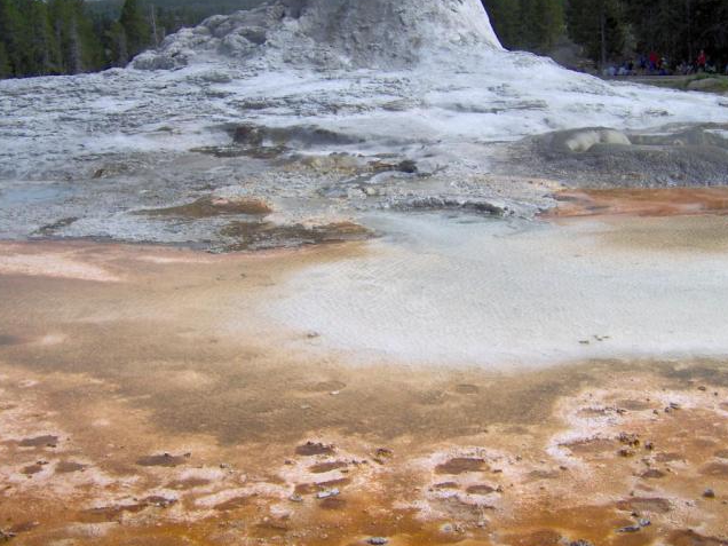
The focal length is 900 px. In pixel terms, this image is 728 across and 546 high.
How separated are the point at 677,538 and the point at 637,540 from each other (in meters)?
0.13

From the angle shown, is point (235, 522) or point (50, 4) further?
point (50, 4)

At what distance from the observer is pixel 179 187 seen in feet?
30.8

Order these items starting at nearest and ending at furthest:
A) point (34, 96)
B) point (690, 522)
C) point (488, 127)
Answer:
point (690, 522) → point (488, 127) → point (34, 96)

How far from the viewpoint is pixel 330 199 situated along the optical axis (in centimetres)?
851

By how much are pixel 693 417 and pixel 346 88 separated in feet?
33.9

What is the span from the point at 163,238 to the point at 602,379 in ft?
14.2

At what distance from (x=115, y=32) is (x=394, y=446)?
38628mm

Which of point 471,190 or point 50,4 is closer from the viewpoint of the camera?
point 471,190

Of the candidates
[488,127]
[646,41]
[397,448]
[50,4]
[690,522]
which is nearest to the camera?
[690,522]

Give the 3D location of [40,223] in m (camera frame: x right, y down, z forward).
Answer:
(-2.87, -0.44, 8.11)

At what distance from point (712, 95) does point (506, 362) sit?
1322 centimetres

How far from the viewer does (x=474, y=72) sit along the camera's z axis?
14.0m

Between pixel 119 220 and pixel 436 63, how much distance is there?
761cm

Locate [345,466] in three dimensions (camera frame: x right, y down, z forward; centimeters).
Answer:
(-7, 72, 336)

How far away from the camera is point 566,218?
24.8 ft

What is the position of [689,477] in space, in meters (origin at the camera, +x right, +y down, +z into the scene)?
(1.15, 0.73, 3.15)

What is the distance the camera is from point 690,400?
3.79m

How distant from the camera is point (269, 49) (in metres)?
14.7

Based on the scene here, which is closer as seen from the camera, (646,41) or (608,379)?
(608,379)

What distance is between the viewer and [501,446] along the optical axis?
11.4ft

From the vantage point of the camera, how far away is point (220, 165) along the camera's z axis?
407 inches

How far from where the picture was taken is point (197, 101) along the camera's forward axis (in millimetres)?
13150
